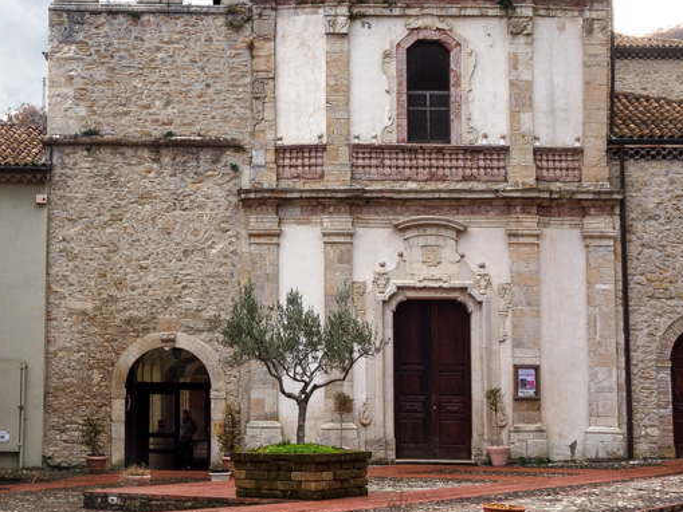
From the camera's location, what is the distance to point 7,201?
21.9m

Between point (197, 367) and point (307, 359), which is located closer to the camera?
point (307, 359)

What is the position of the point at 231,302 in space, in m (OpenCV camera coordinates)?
(-1.88, 0.79, 22.13)

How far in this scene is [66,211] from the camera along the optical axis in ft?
72.1

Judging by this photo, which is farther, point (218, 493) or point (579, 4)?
point (579, 4)

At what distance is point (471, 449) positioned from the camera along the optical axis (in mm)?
22377

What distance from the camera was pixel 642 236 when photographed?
2290 centimetres

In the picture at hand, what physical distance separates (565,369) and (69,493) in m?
8.71

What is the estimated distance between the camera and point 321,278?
22213mm

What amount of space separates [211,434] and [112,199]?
4.34 meters

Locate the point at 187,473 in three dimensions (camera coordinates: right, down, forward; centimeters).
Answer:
(-257, 361, 2166)

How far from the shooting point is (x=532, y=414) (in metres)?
22.4

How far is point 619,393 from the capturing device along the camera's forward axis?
74.2 feet

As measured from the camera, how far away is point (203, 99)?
22307 mm

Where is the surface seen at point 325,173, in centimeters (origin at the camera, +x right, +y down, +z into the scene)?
(-28, -141, 2220)

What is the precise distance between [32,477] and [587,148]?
35.7ft

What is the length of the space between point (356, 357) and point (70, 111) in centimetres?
694

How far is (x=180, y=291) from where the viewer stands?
72.4ft

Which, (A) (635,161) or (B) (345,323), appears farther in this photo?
(A) (635,161)

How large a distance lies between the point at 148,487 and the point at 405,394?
541 cm

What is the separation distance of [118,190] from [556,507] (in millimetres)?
10297
